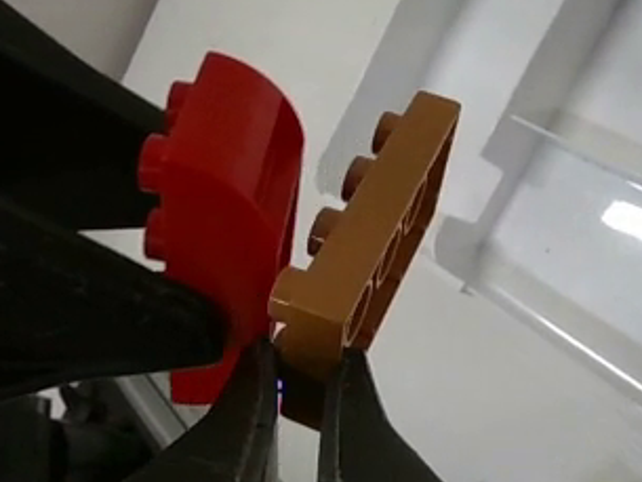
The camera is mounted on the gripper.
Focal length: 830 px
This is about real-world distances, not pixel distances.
The Euclidean distance from the point at (x=142, y=459) to the point at (x=567, y=291) measures 34.8 centimeters.
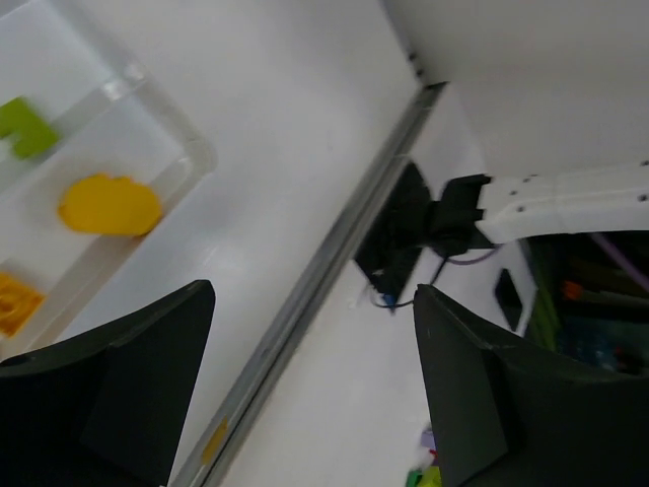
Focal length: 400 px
The Euclidean distance from the point at (x=617, y=283) to the point at (x=165, y=285) measures 402.7 centimeters.
